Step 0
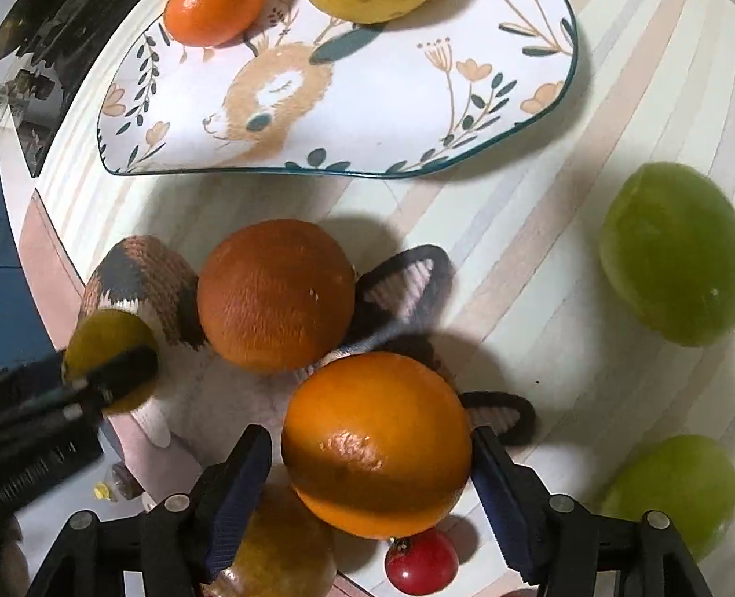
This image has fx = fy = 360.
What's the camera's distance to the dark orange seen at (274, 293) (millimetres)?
103
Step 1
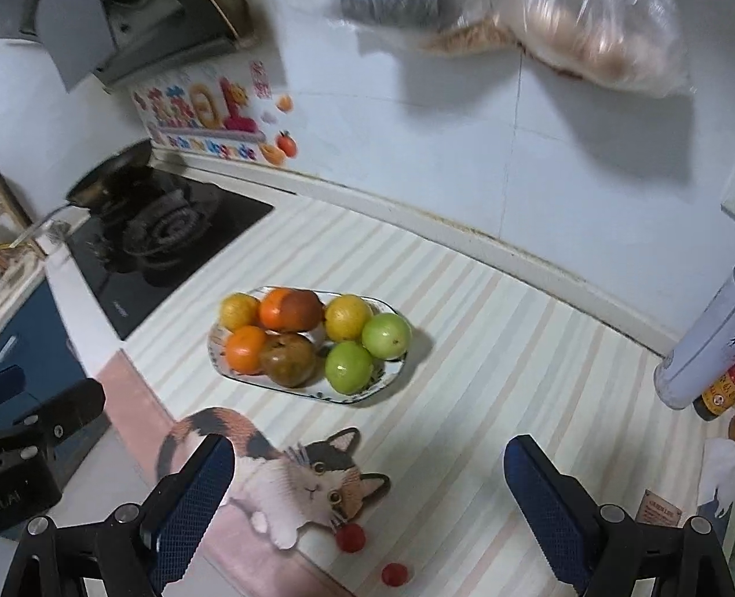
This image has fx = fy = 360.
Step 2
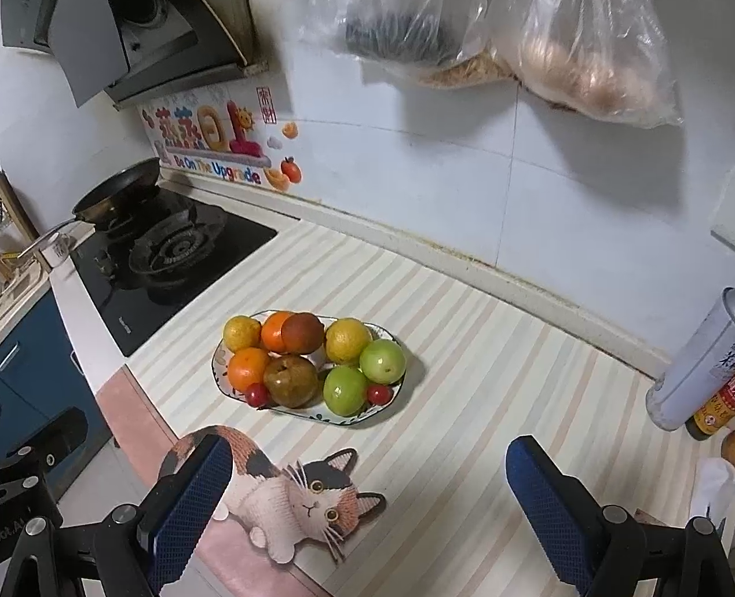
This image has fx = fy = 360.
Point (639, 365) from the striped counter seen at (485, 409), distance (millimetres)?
267
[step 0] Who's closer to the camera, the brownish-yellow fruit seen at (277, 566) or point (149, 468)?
brownish-yellow fruit seen at (277, 566)
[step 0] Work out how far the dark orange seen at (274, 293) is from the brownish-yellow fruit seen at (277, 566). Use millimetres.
98
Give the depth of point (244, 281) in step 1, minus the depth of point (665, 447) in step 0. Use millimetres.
499
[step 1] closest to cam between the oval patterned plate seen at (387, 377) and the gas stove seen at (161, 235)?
oval patterned plate
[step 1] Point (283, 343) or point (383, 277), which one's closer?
point (283, 343)
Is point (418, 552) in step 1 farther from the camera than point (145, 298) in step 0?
yes
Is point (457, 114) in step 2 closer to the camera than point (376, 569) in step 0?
no
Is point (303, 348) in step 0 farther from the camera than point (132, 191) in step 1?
no
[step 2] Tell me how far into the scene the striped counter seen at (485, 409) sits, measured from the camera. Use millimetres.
422
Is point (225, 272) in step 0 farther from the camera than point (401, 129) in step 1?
no
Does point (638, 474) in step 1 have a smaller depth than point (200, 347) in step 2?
yes
